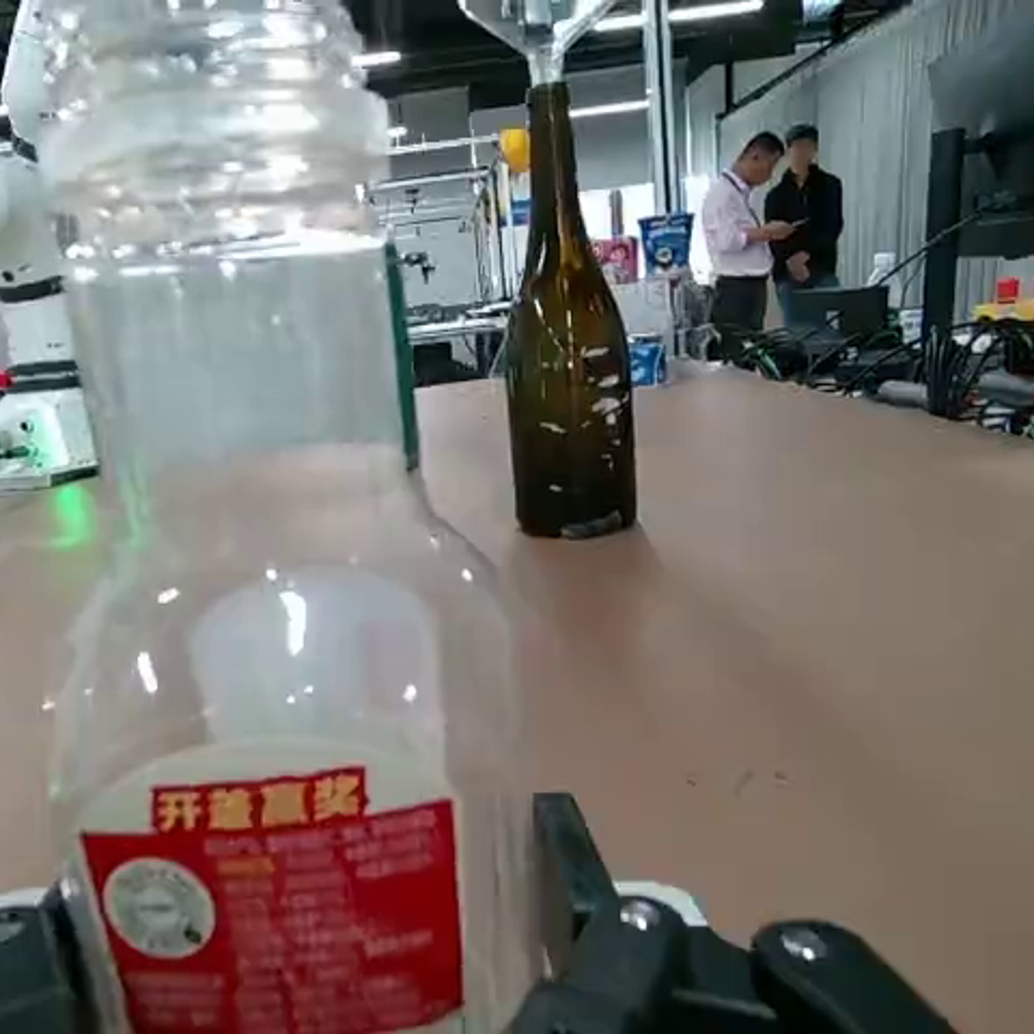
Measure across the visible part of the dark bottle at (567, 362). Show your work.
Physical size ≈ 29.0 cm
Edge pixels: (548, 85), (579, 536)
Size in pixels = √((579 − 548)² + (536 − 85)²) = 452 px
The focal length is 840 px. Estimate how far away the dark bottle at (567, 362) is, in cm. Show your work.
Depth = focal length × physical size ÷ size in pixels = 840 × 29.0 ÷ 452 = 53.9 cm
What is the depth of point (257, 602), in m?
0.094
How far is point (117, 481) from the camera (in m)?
0.095
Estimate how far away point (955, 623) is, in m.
0.377
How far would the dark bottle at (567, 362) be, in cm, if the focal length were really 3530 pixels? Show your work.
Depth = focal length × physical size ÷ size in pixels = 3530 × 29.0 ÷ 452 = 226.5 cm
